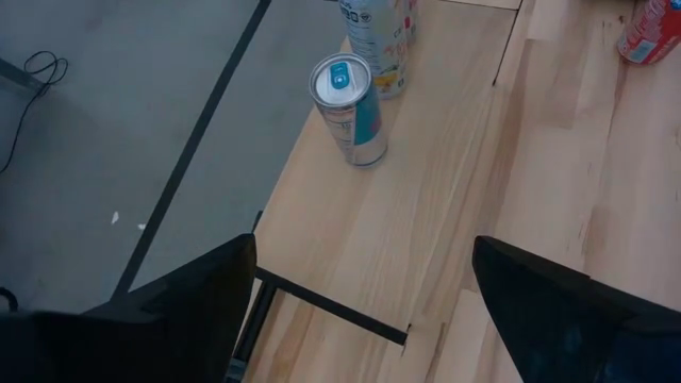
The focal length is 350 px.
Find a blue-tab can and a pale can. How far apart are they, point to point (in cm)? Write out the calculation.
Blue-tab can: at (342, 84), depth ≈ 27.6 cm
Pale can: at (375, 16), depth ≈ 28.4 cm
Offset across the image ≈ 6.5 cm
Depth offset = 28.4 − 27.6 = 0.8 cm
Distance = √(offset across the image² + depth offset²) = √(6.5² + 0.8²) = 6.5 cm
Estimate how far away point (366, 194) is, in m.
0.381
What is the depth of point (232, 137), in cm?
166.7
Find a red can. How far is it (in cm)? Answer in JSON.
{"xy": [651, 36], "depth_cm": 45.6}
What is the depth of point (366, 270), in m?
0.354
